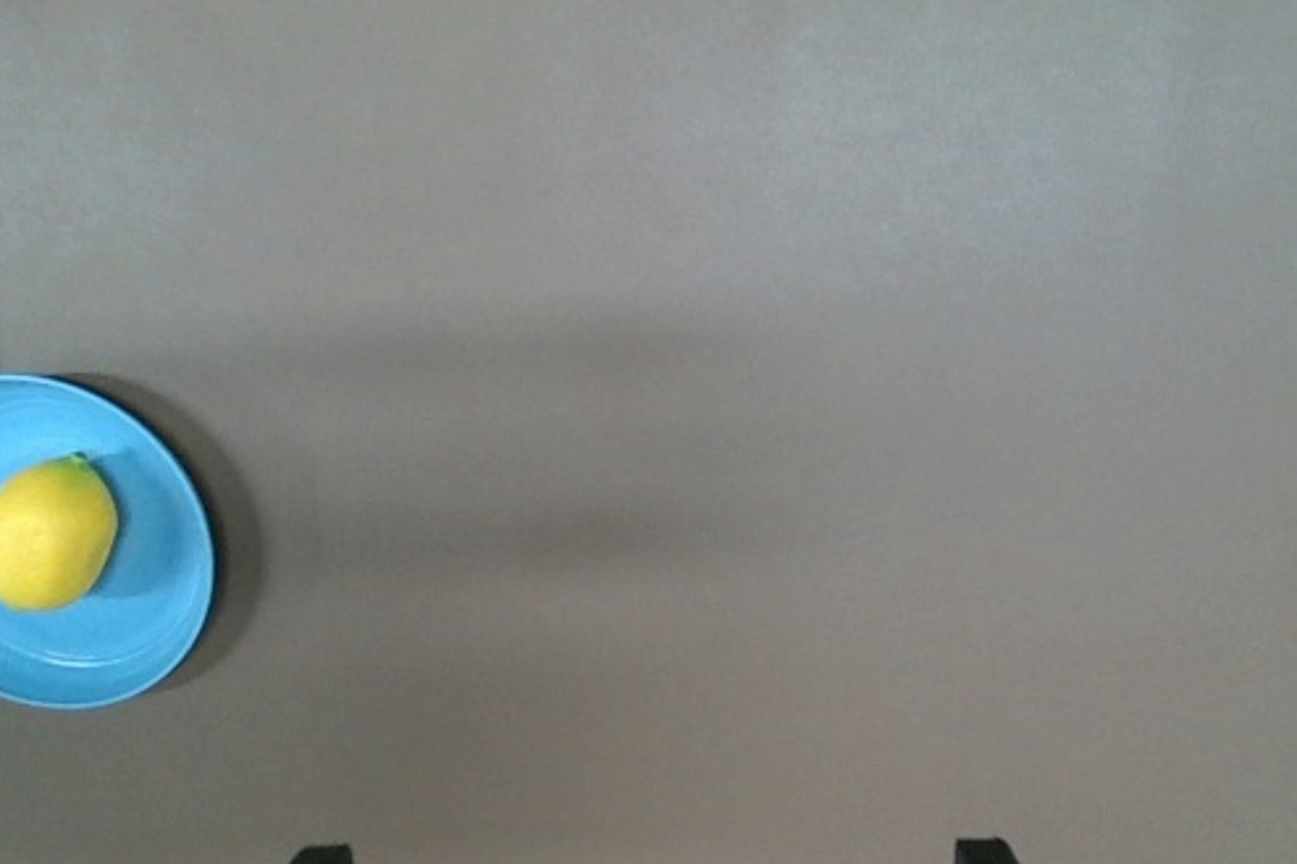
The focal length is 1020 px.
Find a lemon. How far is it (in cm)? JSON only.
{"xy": [43, 537], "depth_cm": 53.1}
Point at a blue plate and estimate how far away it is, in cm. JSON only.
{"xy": [161, 621], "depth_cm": 59.2}
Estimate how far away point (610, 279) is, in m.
0.55
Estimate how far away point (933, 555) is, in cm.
58.4
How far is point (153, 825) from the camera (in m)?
0.64
